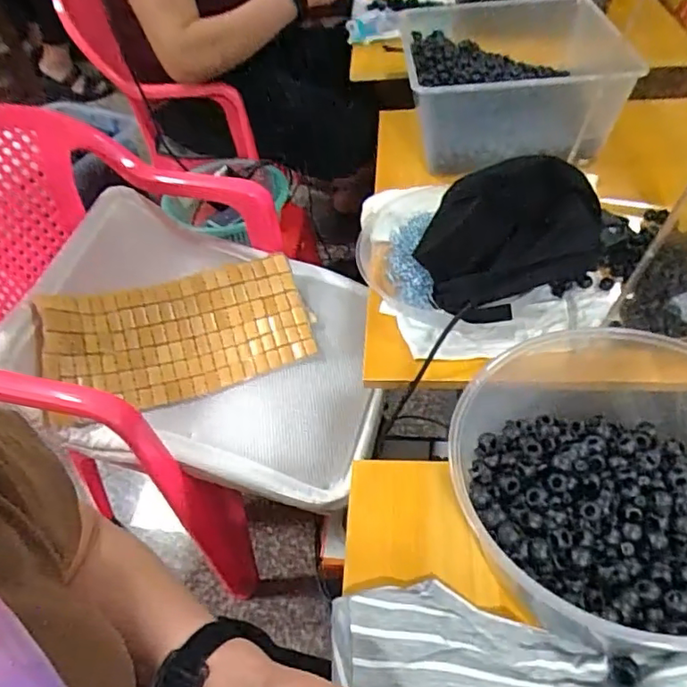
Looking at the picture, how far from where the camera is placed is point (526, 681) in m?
0.38

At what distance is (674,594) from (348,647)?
21.3cm

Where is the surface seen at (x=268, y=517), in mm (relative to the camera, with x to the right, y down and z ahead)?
(-135, 312, 1039)

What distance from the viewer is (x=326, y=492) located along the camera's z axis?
716mm

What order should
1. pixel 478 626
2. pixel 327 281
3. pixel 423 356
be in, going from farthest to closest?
pixel 327 281 → pixel 423 356 → pixel 478 626

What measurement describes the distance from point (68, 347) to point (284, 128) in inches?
27.09

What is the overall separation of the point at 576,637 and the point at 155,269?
0.88m

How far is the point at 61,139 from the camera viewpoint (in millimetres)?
870

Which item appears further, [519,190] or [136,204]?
[136,204]

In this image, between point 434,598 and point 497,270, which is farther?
point 497,270

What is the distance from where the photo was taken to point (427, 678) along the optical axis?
38.0 cm

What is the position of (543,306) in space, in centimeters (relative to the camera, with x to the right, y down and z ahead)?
(22.5, -4.2, 65.3)

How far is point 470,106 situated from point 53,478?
0.67m

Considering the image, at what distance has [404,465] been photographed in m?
0.50

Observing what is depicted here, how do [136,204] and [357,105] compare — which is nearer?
[136,204]

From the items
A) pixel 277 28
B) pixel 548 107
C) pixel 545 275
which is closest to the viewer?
pixel 545 275

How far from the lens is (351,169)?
50.74 inches

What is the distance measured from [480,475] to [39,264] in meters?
0.76

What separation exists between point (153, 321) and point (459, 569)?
572 mm

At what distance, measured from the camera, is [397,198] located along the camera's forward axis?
2.608 feet

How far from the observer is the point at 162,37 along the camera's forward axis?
1099 millimetres

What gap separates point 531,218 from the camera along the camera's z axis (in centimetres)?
59.6

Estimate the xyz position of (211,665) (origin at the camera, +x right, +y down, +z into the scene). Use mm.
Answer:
(-82, 199, 360)
